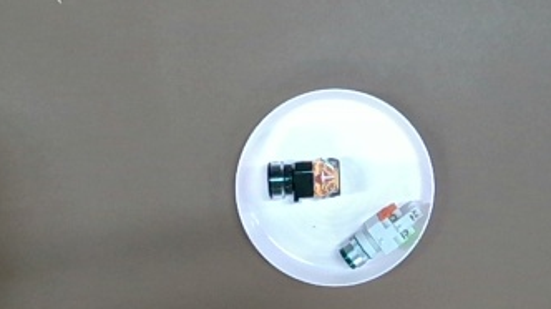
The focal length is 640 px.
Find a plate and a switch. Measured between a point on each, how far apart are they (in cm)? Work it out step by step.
Plate: at (287, 250), depth ≈ 62.1 cm
Switch: at (306, 181), depth ≈ 59.9 cm
Offset in the image plane ≈ 6.7 cm
Depth offset = 62.1 - 59.9 = 2.2 cm
Distance = √(offset in the image plane² + depth offset²) = √(6.7² + 2.2²) = 7.1 cm
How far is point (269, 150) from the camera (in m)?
0.607
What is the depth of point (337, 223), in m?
0.617
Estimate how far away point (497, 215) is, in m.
0.616
